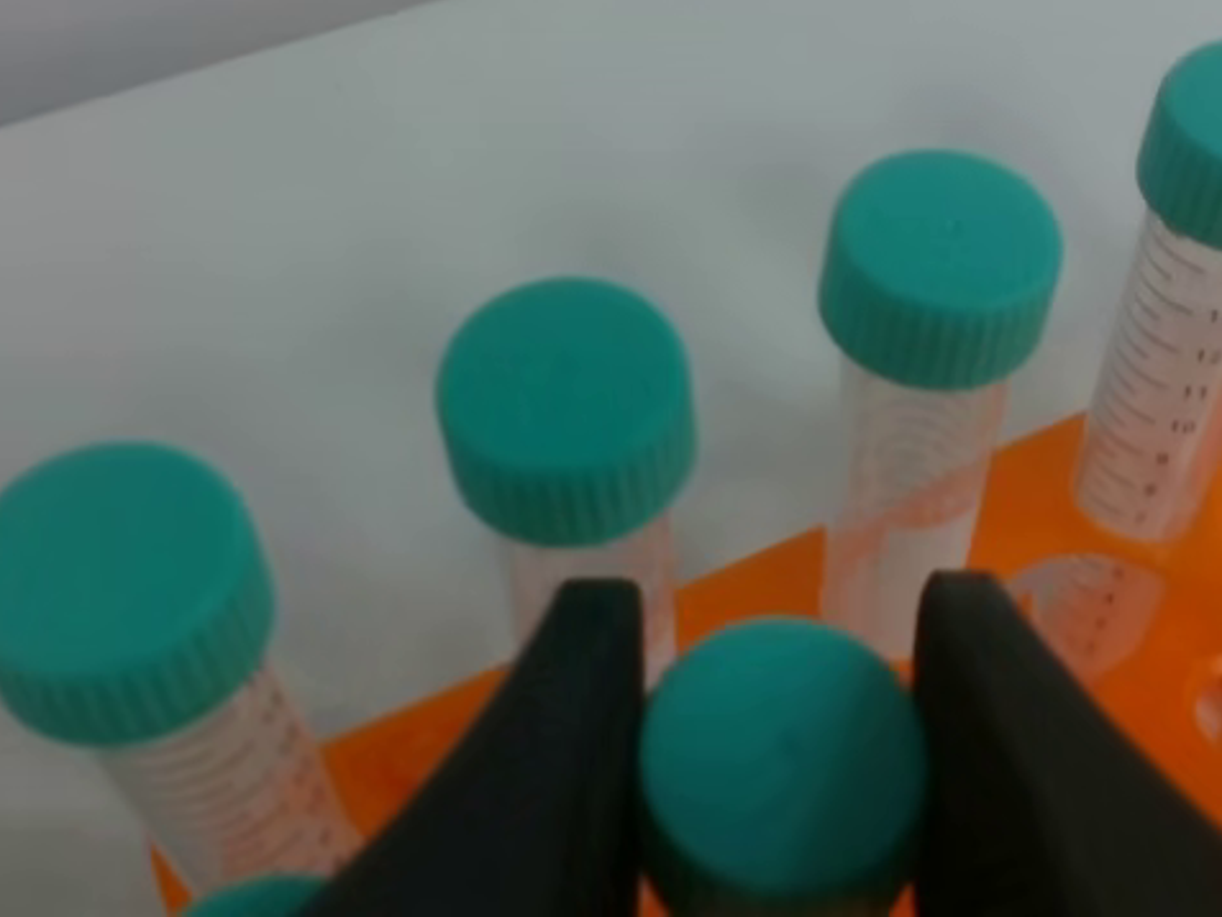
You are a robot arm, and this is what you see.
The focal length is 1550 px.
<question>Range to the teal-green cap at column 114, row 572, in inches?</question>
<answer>4.2</answer>
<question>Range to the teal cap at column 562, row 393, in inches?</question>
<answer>4.6</answer>
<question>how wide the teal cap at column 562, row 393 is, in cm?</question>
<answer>1.9</answer>
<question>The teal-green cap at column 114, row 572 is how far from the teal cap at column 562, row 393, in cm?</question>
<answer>3.3</answer>
